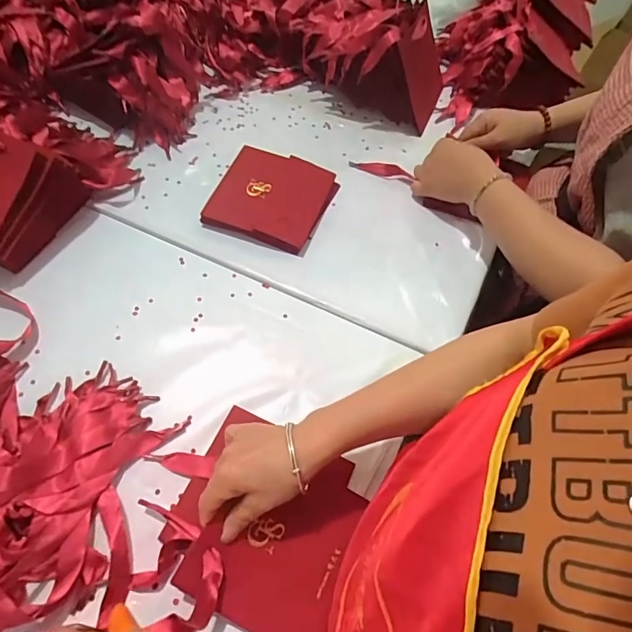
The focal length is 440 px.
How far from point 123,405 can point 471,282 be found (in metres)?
0.42

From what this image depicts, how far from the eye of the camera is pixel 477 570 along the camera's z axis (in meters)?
0.16

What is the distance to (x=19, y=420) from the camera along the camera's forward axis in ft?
1.47

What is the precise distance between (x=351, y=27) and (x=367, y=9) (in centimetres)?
5.1

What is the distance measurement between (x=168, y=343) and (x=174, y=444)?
118 mm

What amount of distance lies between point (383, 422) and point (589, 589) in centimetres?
22.1

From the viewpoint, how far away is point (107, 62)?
22.68 inches

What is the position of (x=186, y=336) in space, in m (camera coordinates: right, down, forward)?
(-0.150, 0.024, 0.511)

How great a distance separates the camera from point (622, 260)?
0.44 m

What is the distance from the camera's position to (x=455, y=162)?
0.56 metres

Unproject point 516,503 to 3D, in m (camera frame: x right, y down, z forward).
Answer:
(0.076, 0.071, 0.167)

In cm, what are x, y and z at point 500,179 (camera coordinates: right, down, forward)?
(21.3, -15.8, 51.0)

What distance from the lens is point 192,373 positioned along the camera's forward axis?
0.49 m

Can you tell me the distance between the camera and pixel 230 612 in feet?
1.21

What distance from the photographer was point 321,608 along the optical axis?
383mm

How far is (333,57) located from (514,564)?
0.68 m

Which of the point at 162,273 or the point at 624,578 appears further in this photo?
the point at 162,273

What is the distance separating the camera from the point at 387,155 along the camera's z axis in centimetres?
67.0

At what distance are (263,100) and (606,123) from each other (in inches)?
19.65

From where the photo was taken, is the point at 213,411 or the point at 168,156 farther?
the point at 168,156

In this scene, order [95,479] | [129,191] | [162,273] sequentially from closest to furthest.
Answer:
[95,479] → [162,273] → [129,191]

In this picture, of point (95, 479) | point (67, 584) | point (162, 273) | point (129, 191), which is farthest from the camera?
point (129, 191)

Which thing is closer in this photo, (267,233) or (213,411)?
(213,411)
